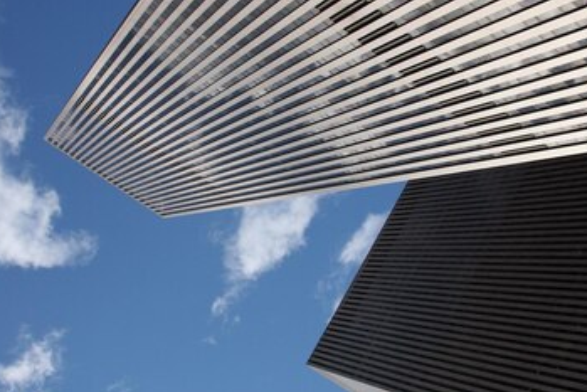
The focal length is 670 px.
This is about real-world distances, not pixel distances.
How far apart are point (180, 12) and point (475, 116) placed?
117 feet

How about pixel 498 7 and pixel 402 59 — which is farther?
pixel 402 59

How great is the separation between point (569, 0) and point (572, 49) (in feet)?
23.9

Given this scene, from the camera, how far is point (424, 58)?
212 ft

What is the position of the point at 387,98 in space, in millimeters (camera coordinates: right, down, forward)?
(10234, -10641, 75326)

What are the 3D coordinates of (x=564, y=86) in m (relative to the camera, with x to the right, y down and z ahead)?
(23.52, -9.46, 60.99)

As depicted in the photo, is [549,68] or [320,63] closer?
[549,68]

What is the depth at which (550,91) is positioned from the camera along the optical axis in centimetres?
6247

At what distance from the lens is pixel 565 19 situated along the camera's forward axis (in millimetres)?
50847

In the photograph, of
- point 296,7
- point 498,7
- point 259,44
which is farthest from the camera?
point 259,44

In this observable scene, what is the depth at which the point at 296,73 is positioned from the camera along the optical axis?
79157 millimetres

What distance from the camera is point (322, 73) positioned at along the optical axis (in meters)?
76.4

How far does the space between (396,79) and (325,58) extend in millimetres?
7846

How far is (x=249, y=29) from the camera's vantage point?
245 feet

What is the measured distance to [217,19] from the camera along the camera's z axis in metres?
76.4

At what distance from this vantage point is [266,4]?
67831mm

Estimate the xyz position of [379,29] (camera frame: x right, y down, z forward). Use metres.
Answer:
(7.74, -15.16, 62.96)

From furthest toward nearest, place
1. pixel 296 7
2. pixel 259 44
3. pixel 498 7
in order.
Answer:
1. pixel 259 44
2. pixel 296 7
3. pixel 498 7

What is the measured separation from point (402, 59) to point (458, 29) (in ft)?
29.8

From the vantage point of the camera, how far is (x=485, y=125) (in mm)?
72626

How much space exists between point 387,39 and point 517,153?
22.1m

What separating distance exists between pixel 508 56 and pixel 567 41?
6045 mm
